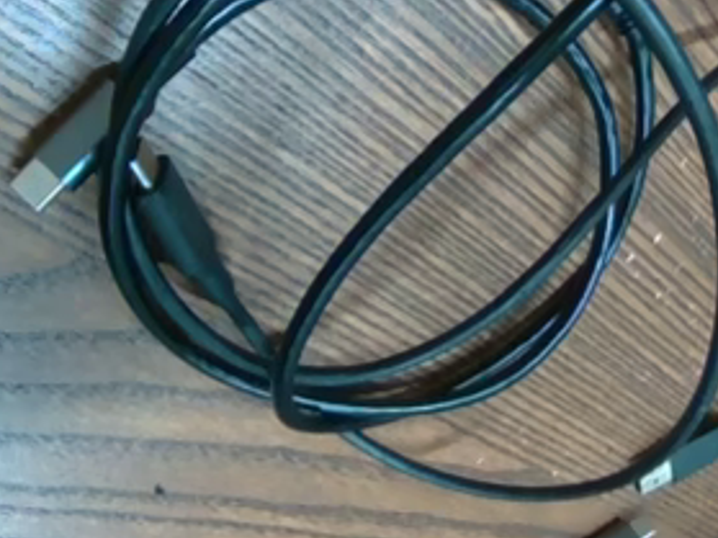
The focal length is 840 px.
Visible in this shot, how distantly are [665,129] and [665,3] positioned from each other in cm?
3.2

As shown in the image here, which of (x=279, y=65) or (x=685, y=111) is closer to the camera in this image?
(x=279, y=65)

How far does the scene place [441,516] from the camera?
249mm

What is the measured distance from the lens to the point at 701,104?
221 mm

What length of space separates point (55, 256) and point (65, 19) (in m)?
0.047

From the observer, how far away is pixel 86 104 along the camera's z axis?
6.44 inches

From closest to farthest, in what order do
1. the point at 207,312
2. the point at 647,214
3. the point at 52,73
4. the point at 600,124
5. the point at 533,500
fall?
the point at 52,73, the point at 207,312, the point at 600,124, the point at 647,214, the point at 533,500

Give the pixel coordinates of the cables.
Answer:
[286,384]

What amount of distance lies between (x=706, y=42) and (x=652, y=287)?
0.072m

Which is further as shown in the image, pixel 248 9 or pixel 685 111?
pixel 685 111

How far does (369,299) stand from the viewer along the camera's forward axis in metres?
0.210

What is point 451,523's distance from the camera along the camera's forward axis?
0.252 meters

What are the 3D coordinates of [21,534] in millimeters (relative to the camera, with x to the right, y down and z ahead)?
(-78, 62, 191)

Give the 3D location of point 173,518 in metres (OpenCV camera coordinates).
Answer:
(-0.046, 0.063, 0.208)

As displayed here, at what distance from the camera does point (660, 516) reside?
11.78 inches

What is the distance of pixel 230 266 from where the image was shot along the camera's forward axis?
190 millimetres

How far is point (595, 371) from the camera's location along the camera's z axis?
25.6 centimetres

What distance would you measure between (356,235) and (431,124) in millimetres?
32
